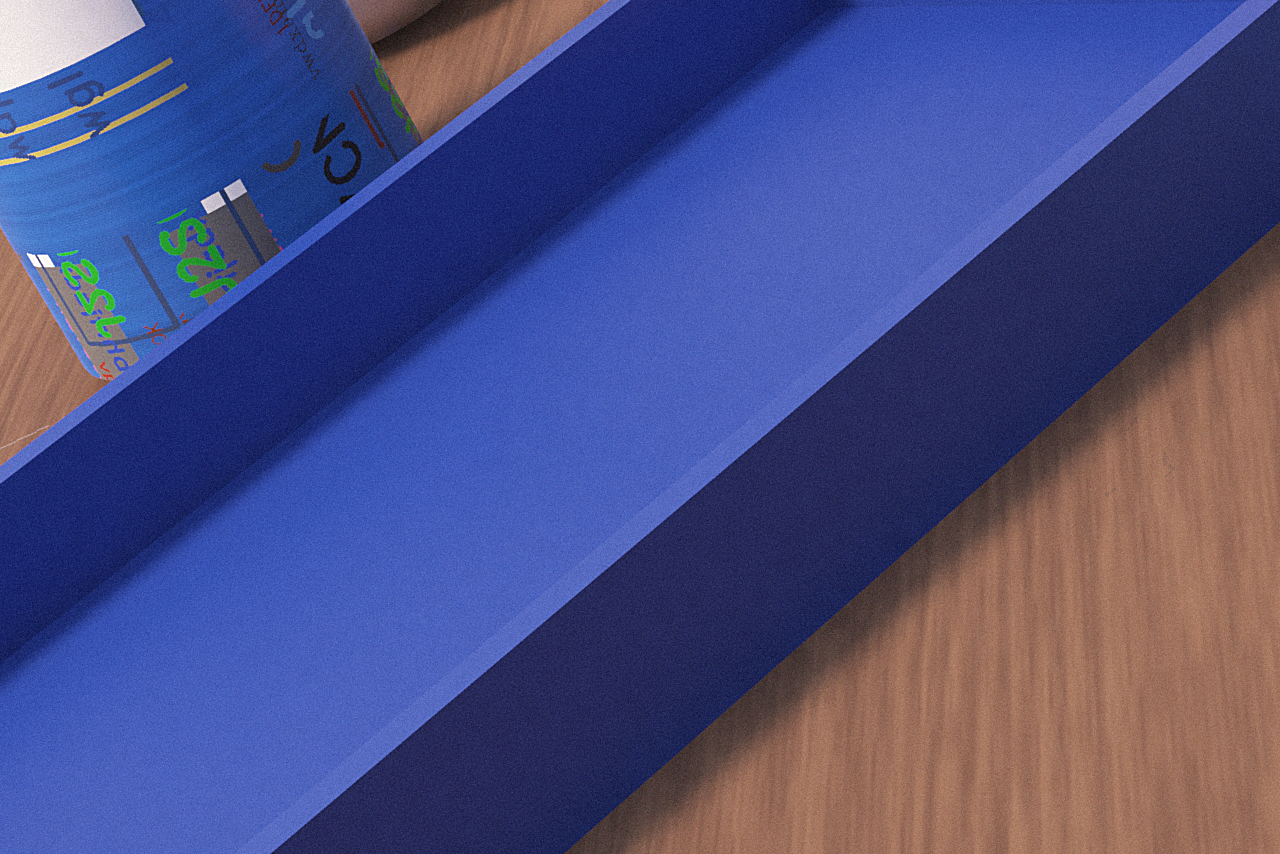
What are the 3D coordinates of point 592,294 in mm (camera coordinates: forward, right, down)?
(747, -8, -23)

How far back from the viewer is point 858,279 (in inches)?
27.47

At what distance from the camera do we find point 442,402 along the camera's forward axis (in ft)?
2.42

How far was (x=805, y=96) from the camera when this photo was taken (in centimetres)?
78.3

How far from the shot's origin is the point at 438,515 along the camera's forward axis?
695mm

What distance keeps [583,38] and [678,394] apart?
0.12m

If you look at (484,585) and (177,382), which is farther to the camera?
(177,382)

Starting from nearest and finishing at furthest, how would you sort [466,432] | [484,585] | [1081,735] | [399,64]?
1. [1081,735]
2. [484,585]
3. [466,432]
4. [399,64]

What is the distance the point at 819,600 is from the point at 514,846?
0.06m

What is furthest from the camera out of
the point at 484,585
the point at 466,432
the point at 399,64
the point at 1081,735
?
the point at 399,64

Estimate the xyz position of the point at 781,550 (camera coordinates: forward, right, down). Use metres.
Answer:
(0.599, 0.020, 0.017)

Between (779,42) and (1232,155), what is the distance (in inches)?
7.24

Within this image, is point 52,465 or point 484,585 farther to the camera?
point 52,465

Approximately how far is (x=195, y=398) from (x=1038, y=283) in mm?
184

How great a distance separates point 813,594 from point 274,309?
0.18 meters

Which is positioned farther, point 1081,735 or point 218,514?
point 218,514

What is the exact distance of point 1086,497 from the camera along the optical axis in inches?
23.65

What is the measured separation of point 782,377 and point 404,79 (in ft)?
0.84

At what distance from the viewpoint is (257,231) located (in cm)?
79.1

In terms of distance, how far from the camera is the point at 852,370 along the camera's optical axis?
604 millimetres

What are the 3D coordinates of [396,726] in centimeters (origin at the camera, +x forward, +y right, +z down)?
(57.1, -3.3, 4.0)

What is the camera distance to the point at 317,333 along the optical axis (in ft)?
2.49

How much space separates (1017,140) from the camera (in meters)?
0.72
